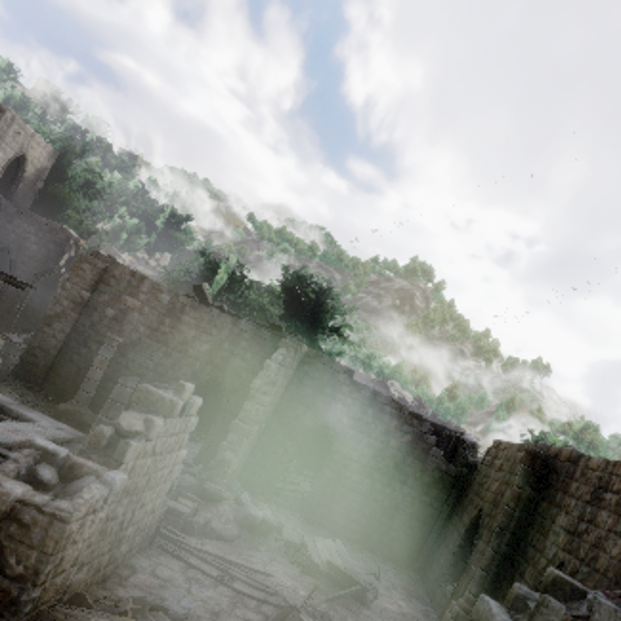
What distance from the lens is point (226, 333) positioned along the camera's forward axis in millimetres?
28528

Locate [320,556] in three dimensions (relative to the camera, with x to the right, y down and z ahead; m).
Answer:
(0.34, 8.23, 19.60)

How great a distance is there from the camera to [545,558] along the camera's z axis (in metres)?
14.2

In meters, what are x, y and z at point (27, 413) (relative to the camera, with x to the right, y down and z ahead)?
(-9.75, 3.76, 22.49)

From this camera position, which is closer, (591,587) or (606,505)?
(591,587)

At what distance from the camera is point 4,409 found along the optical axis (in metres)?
22.3

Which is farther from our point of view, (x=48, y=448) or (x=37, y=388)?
(x=37, y=388)

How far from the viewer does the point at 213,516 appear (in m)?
18.3

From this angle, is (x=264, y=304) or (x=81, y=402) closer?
(x=81, y=402)

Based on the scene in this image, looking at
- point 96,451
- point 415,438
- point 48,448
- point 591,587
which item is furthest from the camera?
point 415,438

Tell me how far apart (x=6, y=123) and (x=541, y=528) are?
35.3 metres

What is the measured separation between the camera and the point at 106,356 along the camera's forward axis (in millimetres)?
25559

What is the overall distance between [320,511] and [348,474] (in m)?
2.07

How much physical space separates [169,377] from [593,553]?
20.6 meters

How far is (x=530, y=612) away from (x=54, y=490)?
6770 millimetres

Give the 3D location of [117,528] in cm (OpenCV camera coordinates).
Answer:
(-360, 417, 1168)

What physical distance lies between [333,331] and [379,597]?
125 ft

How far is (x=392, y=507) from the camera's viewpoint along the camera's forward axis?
87.5 ft

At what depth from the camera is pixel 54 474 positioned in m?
8.73

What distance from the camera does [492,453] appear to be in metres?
23.7

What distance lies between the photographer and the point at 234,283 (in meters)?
44.3

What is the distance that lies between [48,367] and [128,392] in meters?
11.8

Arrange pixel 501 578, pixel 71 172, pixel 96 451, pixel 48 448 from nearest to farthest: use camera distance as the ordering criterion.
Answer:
1. pixel 48 448
2. pixel 96 451
3. pixel 501 578
4. pixel 71 172
